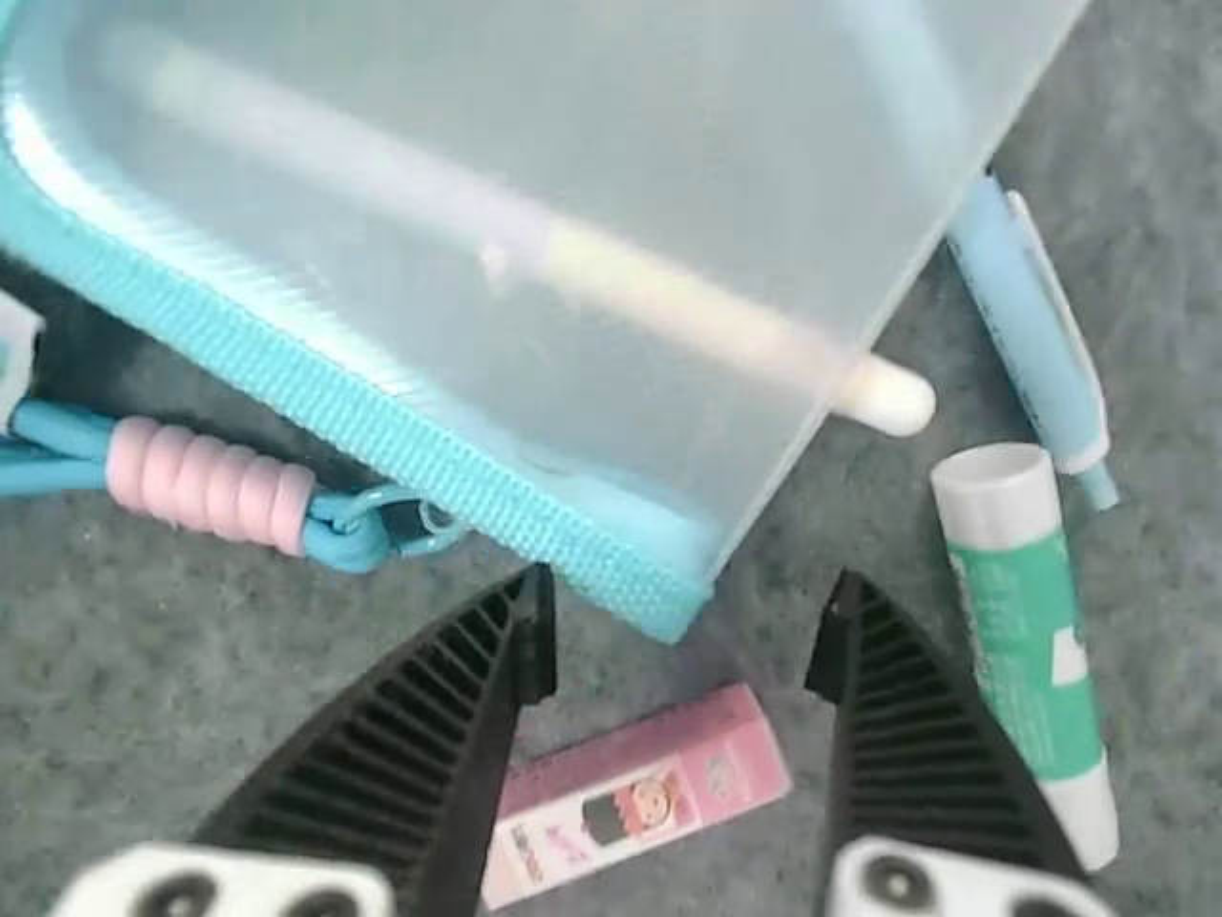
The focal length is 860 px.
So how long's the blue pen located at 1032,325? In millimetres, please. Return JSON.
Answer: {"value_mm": 68}
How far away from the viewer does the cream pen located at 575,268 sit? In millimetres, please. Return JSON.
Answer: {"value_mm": 145}
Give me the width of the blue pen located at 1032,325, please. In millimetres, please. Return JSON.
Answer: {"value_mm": 14}
